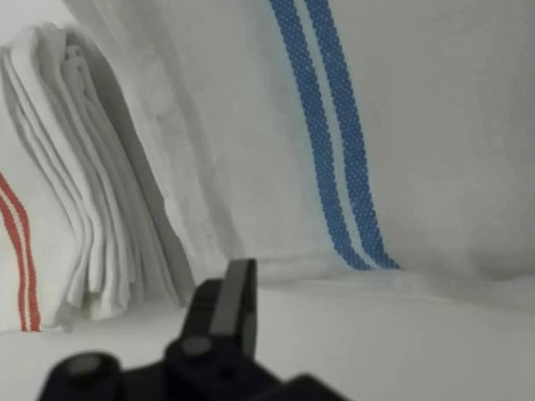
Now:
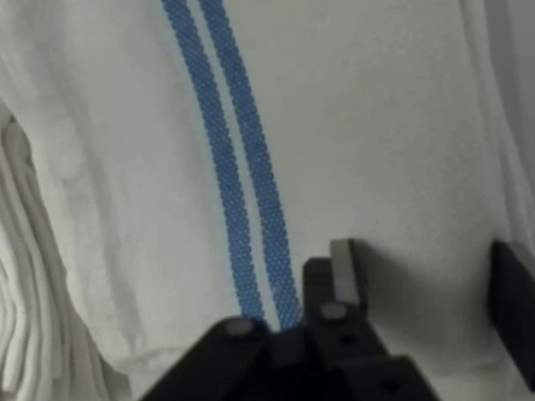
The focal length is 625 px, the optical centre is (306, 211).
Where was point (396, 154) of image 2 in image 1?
[410, 45]
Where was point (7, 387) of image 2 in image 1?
[93, 289]
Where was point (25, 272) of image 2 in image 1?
[96, 190]
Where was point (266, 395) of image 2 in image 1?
on the gripper
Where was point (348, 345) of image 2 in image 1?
on the gripper
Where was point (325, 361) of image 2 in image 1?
on the gripper
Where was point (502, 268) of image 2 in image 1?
moved
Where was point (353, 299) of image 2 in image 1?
on the gripper
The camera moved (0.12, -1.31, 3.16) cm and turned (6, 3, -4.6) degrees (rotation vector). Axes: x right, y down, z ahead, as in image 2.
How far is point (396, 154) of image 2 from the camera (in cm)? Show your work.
In image 1: (410, 45)
Lens distortion: small
With the camera's turn undone = (410, 45) rotated by (-6, -3, 4.6) degrees = (385, 122)
Parallax in y = 122 − 154 = -32 px
Pixels from centre = 122 − 211 = -89 px
Depth = (focal length × move down − pixels from centre × move ahead) / parallax = (625 × (-1.31) − (-89) × 3.16) / (-32) = (-818.75 − (-281.24)) / (-32) = -537.51 / (-32) = 16.8 cm
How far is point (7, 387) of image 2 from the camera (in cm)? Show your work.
In image 1: (93, 289)
Lens distortion: small
With the camera's turn undone = (93, 289) rotated by (-6, -3, 4.6) degrees = (43, 339)
Parallax in y = 339 − 387 = -48 px
Pixels from centre = 339 − 211 = 128 px
Depth = (focal length × move down − pixels from centre × move ahead) / parallax = (625 × (-1.31) − 128 × 3.16) / (-48) = (-818.75 − 404.48) / (-48) = -1223.23 / (-48) = 25.5 cm
